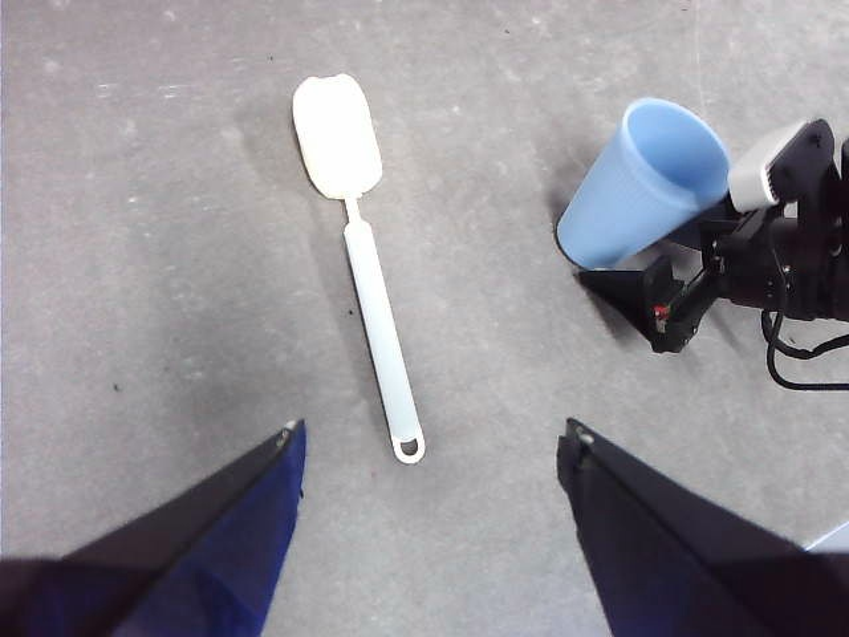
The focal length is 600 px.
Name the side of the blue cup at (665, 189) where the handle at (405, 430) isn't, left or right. Right
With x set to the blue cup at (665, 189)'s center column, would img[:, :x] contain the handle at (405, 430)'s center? Yes
